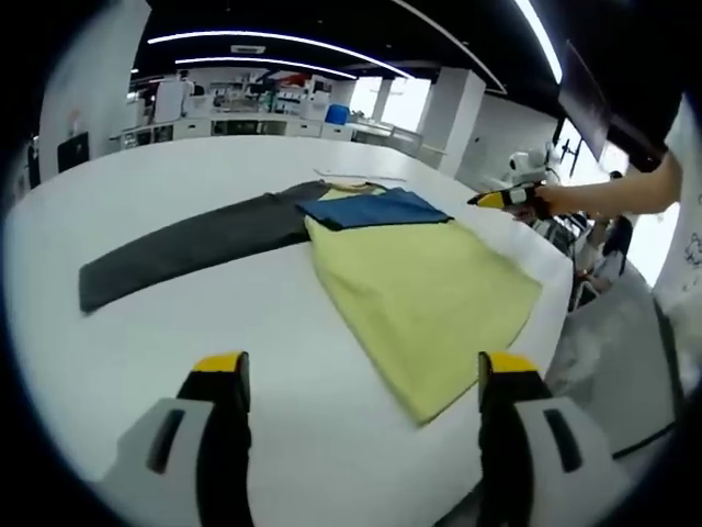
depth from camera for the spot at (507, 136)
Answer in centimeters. 384.4 cm, roughly.
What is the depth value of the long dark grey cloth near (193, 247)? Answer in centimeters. 21.7 cm or so.
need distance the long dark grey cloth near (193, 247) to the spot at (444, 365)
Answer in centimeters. Around 29.1 cm, point to point.
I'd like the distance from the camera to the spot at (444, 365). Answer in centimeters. Looks like 18.0 cm.
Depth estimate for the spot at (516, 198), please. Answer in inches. That's 13.4 in.
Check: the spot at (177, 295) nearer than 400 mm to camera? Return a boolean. True
